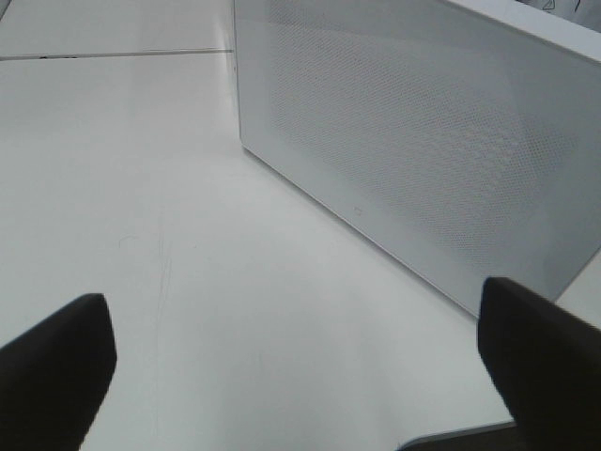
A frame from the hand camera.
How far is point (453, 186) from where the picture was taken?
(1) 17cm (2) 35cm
(2)
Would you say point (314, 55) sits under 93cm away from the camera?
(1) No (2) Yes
(2)
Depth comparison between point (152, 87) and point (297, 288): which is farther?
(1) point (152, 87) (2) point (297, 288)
(1)
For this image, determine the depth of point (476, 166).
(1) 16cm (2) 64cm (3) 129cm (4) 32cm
(4)
